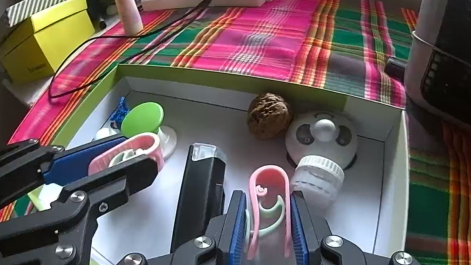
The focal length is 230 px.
Planning a pinch grasp on the walnut: how wide is it? Report lengths in mm. 28
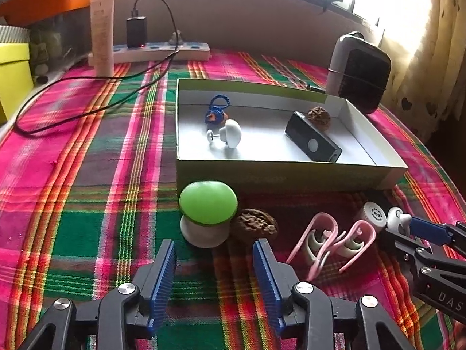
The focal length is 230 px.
Planning a pinch grasp on the green-capped mushroom toy: how wide is it? Report lengths in mm. 29
